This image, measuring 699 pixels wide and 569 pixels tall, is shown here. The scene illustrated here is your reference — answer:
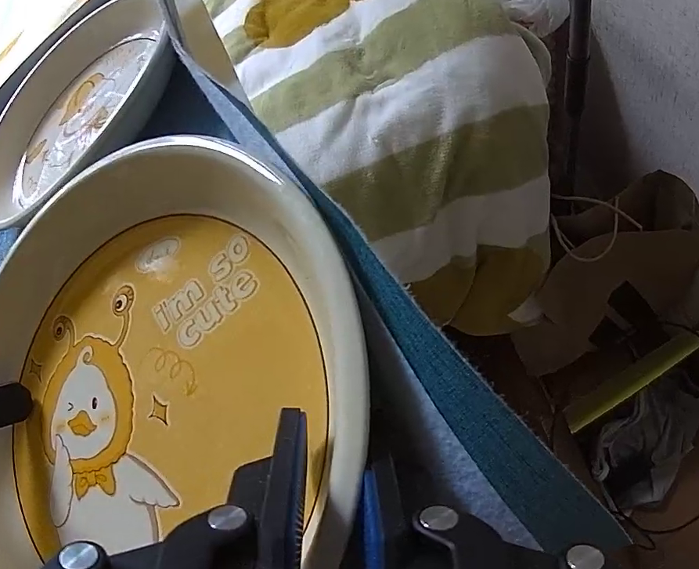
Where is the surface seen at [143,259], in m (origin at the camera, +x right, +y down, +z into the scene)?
(-0.080, -0.010, 0.175)

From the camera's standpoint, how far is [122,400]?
0.155m

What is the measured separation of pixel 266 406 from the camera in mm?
134

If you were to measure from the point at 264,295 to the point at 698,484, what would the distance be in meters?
0.827

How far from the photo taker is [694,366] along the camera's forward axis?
2.029 feet

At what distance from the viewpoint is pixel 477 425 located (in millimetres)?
100

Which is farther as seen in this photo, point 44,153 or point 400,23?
point 400,23

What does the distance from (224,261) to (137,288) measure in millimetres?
43

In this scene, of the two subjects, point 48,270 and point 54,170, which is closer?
point 48,270

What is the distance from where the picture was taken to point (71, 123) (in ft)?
0.845

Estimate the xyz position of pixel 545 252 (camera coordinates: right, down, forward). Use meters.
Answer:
(0.221, -0.037, 0.510)

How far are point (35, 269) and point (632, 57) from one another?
0.608 metres

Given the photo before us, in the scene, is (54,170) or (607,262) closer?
(54,170)

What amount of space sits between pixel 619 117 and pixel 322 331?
62.3cm

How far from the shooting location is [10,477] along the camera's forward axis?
0.158m

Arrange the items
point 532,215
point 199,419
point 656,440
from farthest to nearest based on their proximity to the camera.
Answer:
point 656,440, point 532,215, point 199,419

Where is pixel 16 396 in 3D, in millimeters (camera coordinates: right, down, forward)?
(-140, 47, 164)

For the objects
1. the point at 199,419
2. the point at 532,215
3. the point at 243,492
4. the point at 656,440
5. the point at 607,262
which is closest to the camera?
the point at 243,492

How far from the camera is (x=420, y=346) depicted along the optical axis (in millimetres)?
107

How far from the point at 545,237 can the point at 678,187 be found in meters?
0.216

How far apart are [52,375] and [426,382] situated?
0.525 feet

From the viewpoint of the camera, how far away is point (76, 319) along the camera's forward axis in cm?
18.0

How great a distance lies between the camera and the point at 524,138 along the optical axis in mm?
420
